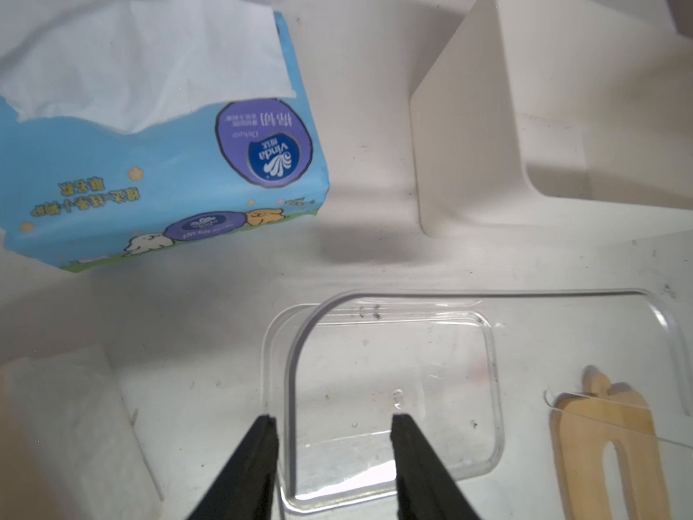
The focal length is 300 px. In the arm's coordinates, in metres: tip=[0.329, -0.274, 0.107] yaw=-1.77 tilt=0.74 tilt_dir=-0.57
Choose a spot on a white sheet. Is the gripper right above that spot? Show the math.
White sheet: pixel (124, 60)
Going straight down, the gripper lands at: (288, 379)
Error right in the picture ≈ -0.084 m
Error up in the picture ≈ 0.132 m
Picture right, in the arm's axes = (cos(yaw), sin(yaw)) = (cos(-1.77), sin(-1.77)) = (-0.198, -0.980)
Picture up, in the arm's axes = (-sin(yaw), cos(yaw)) = (0.980, -0.198)
Move = error right * picture right + error up * picture up = -0.084 * (-0.198, -0.980) + 0.132 * (0.980, -0.198) = (0.146, 0.056) m
New position = tip + move = (0.329, -0.274) + (0.146, 0.056) = (0.475, -0.218) m
Distance to move = sqrt(0.146^2 + 0.056^2) = 0.156 m
Lined up (within 0.02 m)? 0.156 >= 0.02, so no
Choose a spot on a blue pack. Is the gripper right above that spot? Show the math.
Blue pack: pixel (158, 184)
Going straight down, the gripper lands at: (288, 379)
Error right in the picture ≈ -0.067 m
Error up in the picture ≈ 0.085 m
Picture right, in the arm's axes = (cos(yaw), sin(yaw)) = (cos(-1.77), sin(-1.77)) = (-0.198, -0.980)
Picture up, in the arm's axes = (-sin(yaw), cos(yaw)) = (0.980, -0.198)
Move = error right * picture right + error up * picture up = -0.067 * (-0.198, -0.980) + 0.085 * (0.980, -0.198) = (0.097, 0.049) m
New position = tip + move = (0.329, -0.274) + (0.097, 0.049) = (0.426, -0.225) m
Distance to move = sqrt(0.097^2 + 0.049^2) = 0.109 m
Lined up (within 0.02 m)? 0.109 >= 0.02, so no
